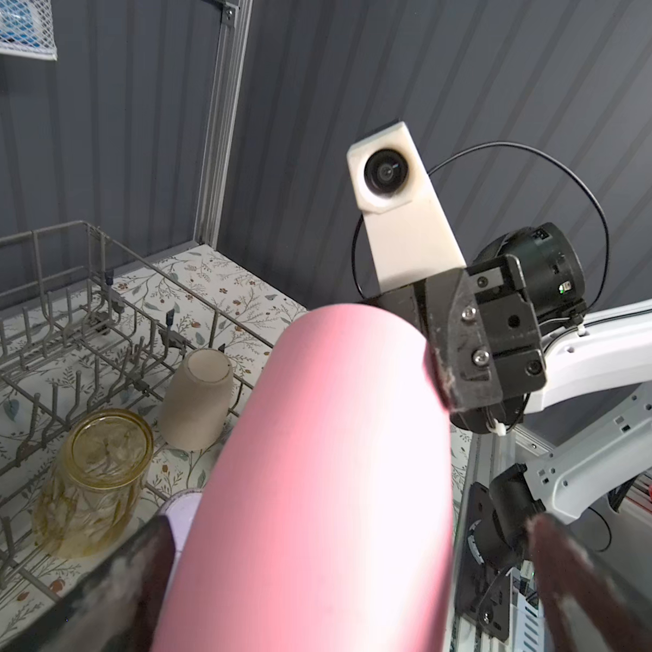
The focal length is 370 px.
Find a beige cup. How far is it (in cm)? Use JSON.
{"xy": [197, 399], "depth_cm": 39.9}
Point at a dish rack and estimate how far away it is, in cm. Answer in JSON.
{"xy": [5, 378], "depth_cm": 45.7}
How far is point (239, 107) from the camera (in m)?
0.734
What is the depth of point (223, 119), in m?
0.740
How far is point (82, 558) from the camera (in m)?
0.367
